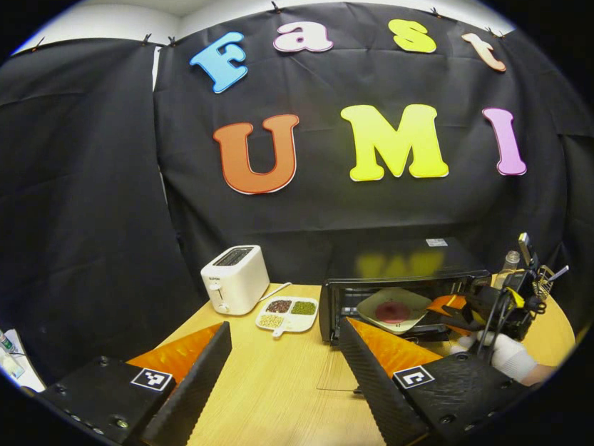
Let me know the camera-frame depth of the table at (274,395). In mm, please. It's about 287 mm away.
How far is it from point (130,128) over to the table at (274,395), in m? It's about 0.947 m.
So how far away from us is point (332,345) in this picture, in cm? About 39.4 cm from the camera.
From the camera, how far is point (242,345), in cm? The camera is 42.7 cm from point (242,345).
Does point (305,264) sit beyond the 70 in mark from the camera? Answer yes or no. No
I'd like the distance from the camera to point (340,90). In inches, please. Somewhere near 25.4 in.
